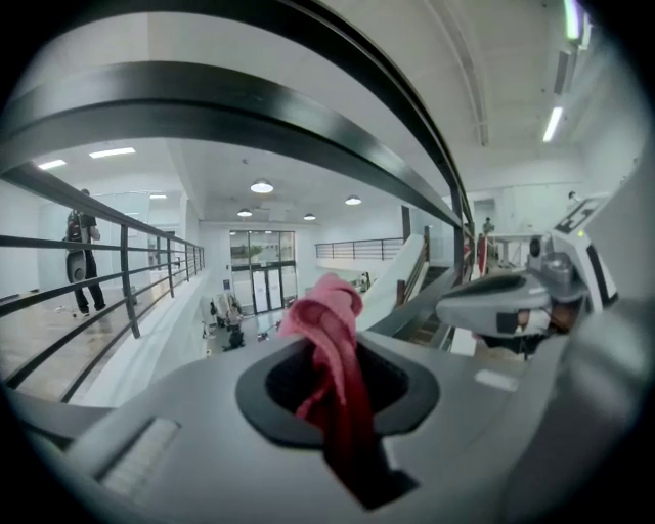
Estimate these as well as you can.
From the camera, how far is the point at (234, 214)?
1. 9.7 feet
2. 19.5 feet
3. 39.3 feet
2. 19.5 feet
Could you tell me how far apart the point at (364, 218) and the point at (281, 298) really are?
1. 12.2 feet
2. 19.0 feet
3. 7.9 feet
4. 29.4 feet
2. 19.0 feet
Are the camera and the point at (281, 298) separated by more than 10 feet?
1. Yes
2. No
1. Yes
